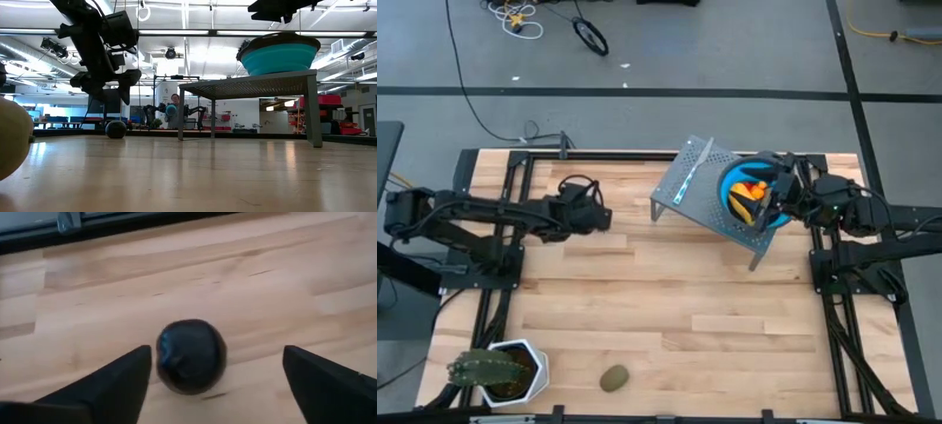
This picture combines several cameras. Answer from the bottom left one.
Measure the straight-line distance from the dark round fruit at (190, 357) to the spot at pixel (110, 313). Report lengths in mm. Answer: Approximately 108 millimetres.
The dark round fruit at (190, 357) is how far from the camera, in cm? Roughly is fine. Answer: Maybe 16 centimetres.
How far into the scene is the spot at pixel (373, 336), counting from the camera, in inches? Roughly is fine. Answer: The spot at pixel (373, 336) sits about 8 inches away.
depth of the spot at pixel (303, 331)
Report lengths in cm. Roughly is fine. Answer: Estimated at 21 centimetres.
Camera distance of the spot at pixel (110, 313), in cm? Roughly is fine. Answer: 23 centimetres, roughly.
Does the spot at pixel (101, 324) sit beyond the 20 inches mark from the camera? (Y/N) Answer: N
